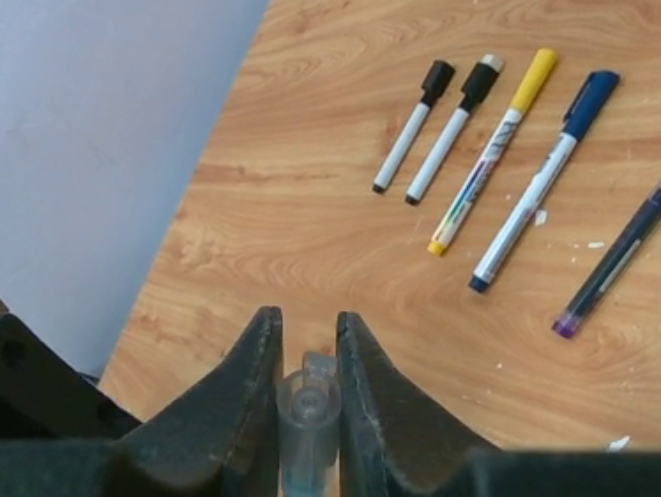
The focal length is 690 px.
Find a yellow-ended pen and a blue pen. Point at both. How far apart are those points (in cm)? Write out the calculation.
Yellow-ended pen: at (543, 64), depth ≈ 41.4 cm
Blue pen: at (598, 87), depth ≈ 37.3 cm
Difference in the image plane ≈ 2.8 cm
Depth difference = 41.4 − 37.3 = 4.1 cm
Total distance = √(difference in the image plane² + depth difference²) = √(2.8² + 4.1²) = 5.0 cm
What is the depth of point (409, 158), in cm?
49.0
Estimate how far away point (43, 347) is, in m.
0.184
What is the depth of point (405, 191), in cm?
47.8
